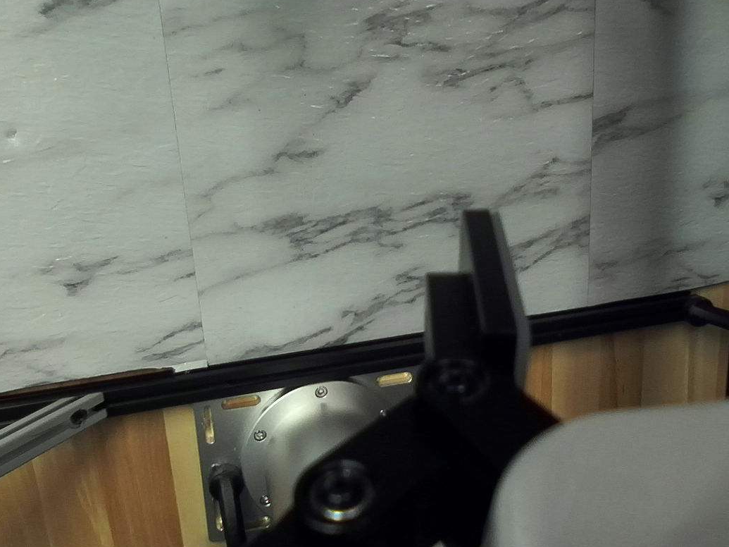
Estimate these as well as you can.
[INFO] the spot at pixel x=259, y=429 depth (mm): 574
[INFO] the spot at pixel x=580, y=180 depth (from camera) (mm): 589
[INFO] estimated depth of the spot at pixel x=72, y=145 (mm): 487
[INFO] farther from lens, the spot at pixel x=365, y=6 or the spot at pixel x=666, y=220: spot at pixel x=666, y=220
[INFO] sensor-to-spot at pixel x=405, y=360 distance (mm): 590
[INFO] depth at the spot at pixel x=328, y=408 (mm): 545
